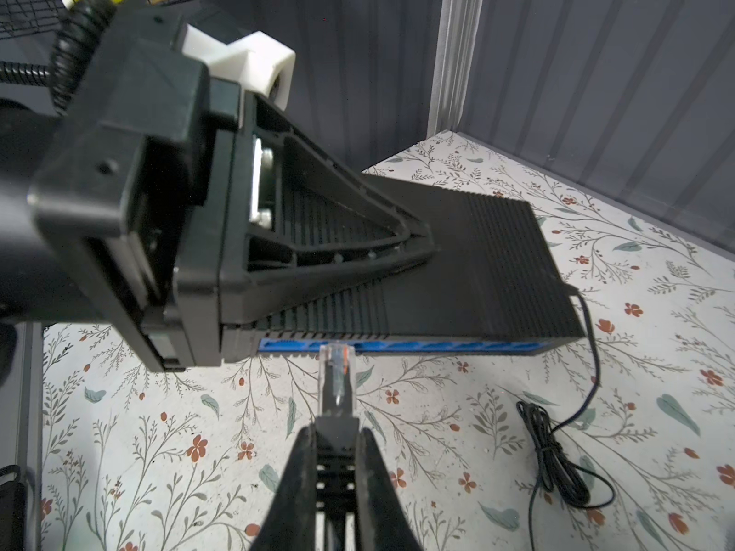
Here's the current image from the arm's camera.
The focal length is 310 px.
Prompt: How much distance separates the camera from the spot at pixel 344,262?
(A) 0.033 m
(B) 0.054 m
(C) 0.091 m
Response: (C) 0.091 m

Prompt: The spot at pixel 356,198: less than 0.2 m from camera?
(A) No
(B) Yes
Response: (B) Yes

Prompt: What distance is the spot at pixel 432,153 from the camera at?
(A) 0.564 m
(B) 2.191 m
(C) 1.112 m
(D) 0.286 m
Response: (A) 0.564 m

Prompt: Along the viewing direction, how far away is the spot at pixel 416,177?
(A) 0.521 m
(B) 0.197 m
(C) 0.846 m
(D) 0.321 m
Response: (A) 0.521 m

